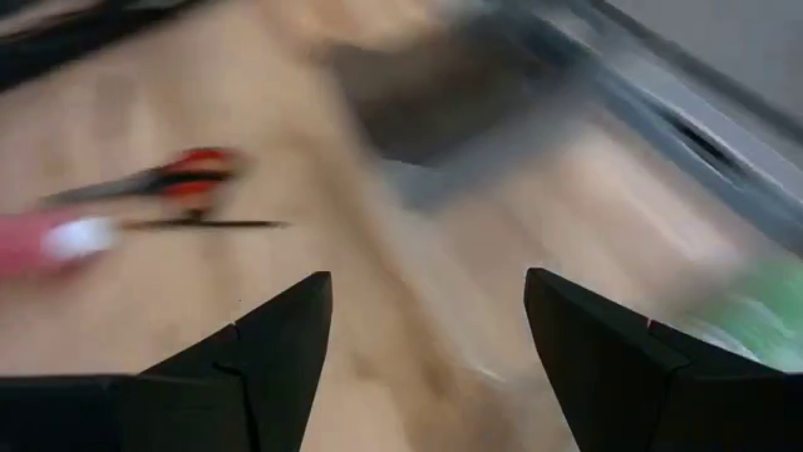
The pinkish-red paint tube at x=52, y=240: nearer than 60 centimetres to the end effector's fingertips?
Yes.
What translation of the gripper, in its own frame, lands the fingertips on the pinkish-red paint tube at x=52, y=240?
28.0 centimetres left, 6.6 centimetres down, 19.2 centimetres forward.
